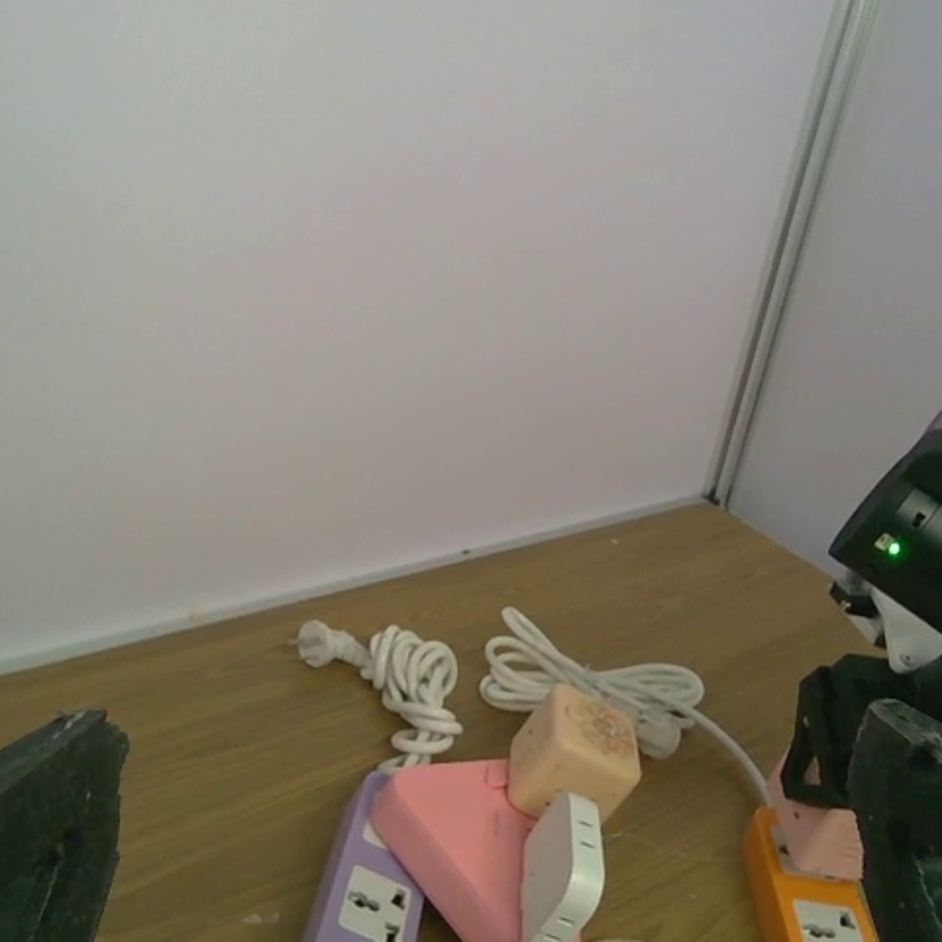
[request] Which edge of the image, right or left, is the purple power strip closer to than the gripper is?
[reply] Left.
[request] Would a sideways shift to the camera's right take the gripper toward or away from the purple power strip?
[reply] Away from.
